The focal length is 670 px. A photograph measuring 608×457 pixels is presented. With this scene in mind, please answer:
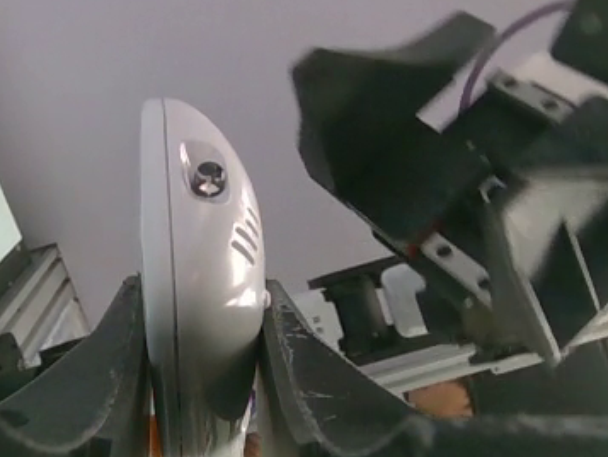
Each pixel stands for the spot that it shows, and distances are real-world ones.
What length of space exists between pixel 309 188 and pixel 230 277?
2.349ft

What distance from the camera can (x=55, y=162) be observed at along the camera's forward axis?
77.9 centimetres

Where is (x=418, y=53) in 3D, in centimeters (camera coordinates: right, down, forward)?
(4.8, -7.5, 29.1)

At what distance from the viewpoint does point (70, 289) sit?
83.2 centimetres

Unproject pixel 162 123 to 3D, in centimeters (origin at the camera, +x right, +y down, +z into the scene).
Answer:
(-2.4, -1.8, 10.9)

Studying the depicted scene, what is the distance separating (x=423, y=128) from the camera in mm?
303

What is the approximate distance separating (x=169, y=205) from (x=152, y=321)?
0.018 metres

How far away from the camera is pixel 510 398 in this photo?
3.432ft

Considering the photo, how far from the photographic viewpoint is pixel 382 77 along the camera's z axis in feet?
0.882

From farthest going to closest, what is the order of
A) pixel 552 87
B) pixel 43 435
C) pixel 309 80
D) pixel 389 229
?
pixel 552 87 > pixel 389 229 > pixel 309 80 > pixel 43 435

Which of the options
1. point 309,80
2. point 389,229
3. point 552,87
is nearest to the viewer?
point 309,80

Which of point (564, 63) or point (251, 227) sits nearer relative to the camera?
point (251, 227)

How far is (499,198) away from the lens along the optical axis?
198 millimetres

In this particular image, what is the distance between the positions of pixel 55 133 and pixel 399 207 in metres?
0.602

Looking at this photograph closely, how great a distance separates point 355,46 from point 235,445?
0.697 metres

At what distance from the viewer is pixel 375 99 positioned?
27.3cm

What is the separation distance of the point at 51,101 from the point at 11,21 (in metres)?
0.103

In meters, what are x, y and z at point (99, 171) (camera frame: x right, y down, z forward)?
(-0.250, -0.070, 0.788)

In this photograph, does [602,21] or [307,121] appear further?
[602,21]

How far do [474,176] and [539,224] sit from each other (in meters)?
0.074

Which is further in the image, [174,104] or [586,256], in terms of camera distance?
[586,256]

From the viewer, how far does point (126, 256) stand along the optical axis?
825mm

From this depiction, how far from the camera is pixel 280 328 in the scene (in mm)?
115
